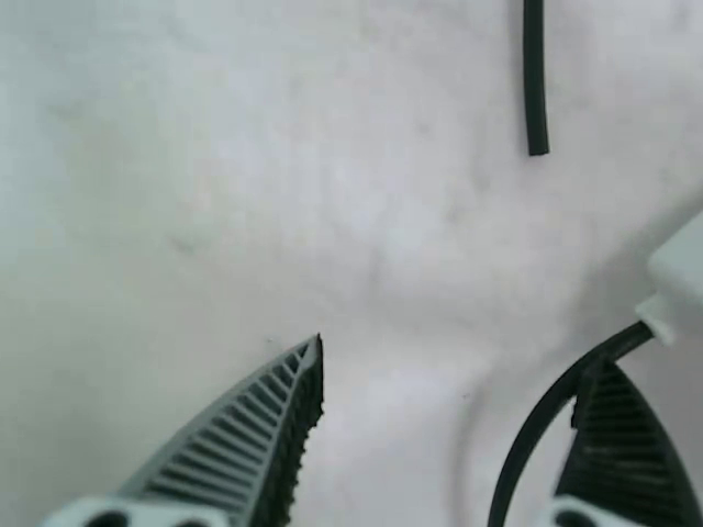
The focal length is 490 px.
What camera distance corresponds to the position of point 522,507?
13.6 centimetres

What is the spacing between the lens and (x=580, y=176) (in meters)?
0.12

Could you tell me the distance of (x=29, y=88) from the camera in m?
0.14

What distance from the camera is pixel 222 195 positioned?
0.438ft

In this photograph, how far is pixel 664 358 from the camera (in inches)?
4.95

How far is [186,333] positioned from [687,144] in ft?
0.45

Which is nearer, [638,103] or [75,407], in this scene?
[638,103]

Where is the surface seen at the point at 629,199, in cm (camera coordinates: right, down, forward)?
(6.8, -1.6, 12.1)

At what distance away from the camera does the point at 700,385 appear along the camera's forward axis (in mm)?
126

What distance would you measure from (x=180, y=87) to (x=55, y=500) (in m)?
0.13

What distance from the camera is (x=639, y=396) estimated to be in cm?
9.9

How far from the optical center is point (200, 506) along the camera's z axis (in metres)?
0.08

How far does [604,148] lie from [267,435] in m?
0.10

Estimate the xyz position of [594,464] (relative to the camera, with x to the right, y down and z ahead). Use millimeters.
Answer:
(44, 36, 91)

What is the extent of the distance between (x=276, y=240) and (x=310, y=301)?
19 millimetres

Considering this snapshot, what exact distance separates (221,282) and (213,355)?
2.1 centimetres

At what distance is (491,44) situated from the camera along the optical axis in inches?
4.70

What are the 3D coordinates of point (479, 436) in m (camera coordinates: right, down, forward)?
(0.035, 0.046, 0.135)

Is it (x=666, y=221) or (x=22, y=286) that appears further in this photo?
(x=22, y=286)

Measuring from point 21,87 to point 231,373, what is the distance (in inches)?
3.84

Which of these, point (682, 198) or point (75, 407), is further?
point (75, 407)
